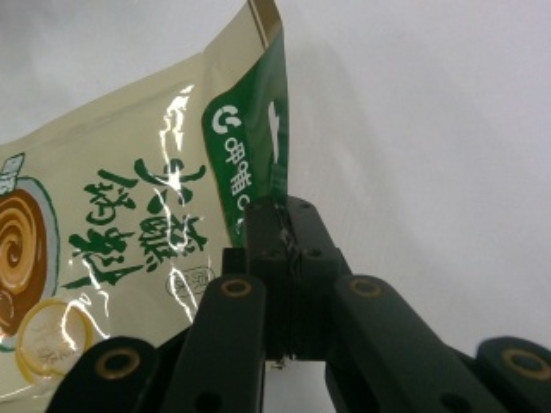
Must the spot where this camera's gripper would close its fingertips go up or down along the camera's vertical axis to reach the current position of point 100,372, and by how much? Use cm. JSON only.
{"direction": "down", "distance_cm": 1.8}

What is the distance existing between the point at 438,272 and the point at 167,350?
0.111 m

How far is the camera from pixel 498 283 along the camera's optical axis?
0.140 meters

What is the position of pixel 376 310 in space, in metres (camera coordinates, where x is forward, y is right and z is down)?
(0.067, 0.017, 0.018)

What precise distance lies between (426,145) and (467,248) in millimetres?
44

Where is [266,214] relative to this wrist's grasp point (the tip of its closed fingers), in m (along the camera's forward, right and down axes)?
(-0.004, -0.003, -0.004)

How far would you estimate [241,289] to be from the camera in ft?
0.244

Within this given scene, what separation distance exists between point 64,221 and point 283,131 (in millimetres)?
92

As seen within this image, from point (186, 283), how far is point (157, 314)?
15mm

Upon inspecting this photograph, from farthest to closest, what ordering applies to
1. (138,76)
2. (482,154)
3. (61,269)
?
(138,76)
(482,154)
(61,269)

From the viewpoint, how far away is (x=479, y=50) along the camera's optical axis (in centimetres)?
16.9

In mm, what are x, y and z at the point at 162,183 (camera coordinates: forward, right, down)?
(151, -47, -10)

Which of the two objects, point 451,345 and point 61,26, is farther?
point 61,26

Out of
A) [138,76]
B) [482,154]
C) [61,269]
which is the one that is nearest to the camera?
[61,269]

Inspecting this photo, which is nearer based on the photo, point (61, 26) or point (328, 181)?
point (328, 181)

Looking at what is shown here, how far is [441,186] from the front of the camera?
152 mm

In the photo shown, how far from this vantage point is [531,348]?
6.1 centimetres

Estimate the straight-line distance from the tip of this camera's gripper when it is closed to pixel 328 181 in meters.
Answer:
0.050

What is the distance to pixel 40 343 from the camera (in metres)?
0.126

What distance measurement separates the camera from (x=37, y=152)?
0.527ft

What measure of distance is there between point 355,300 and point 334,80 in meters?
0.124

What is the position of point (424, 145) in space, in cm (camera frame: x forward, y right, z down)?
(15.7, 6.0, -2.5)

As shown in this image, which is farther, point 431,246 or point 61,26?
point 61,26

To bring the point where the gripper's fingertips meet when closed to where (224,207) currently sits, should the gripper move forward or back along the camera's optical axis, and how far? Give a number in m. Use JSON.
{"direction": "forward", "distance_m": 0.033}

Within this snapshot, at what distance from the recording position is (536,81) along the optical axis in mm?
163

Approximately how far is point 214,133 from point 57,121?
81 millimetres

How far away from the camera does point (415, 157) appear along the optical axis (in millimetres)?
156
